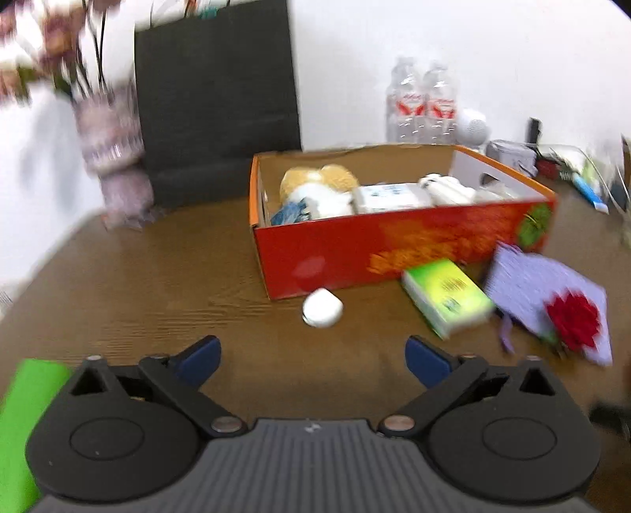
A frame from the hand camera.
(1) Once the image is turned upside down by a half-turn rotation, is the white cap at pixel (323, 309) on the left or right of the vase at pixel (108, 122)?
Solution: left
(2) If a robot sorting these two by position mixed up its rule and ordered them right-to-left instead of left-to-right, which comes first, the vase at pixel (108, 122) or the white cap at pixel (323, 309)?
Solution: the white cap
